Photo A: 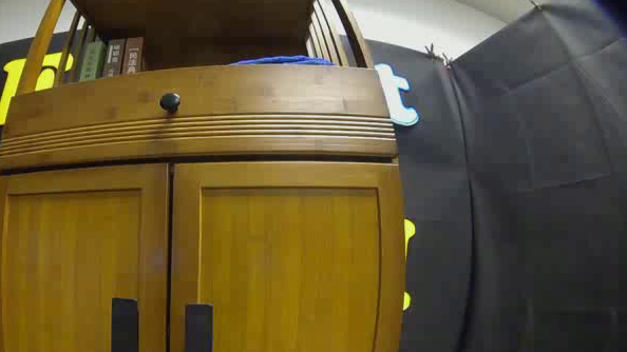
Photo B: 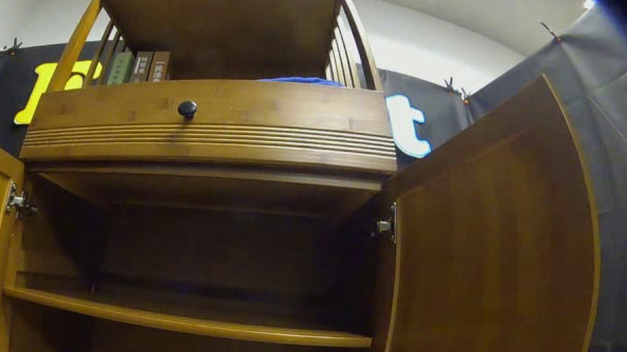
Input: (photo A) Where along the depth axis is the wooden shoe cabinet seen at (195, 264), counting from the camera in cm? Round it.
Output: 35 cm.
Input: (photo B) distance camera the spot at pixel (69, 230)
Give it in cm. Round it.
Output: 53 cm, roughly.
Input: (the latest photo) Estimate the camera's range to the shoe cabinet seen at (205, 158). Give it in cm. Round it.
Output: Close to 42 cm.
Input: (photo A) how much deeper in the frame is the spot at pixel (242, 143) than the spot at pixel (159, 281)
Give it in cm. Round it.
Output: About 7 cm further away.
